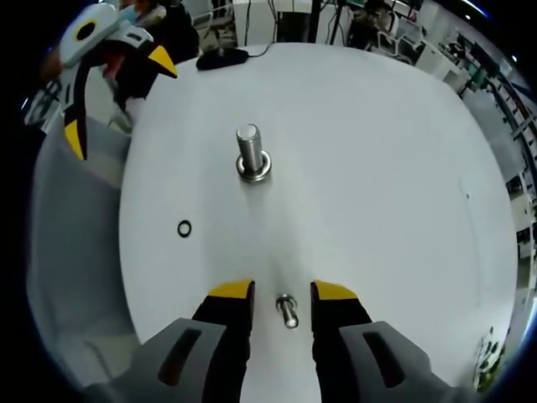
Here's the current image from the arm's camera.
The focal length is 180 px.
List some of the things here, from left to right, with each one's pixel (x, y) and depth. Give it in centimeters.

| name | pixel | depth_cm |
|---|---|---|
| large silver bolt | [253, 164] | 16.2 |
| metal washer | [258, 176] | 17.6 |
| metal washer | [287, 297] | 15.4 |

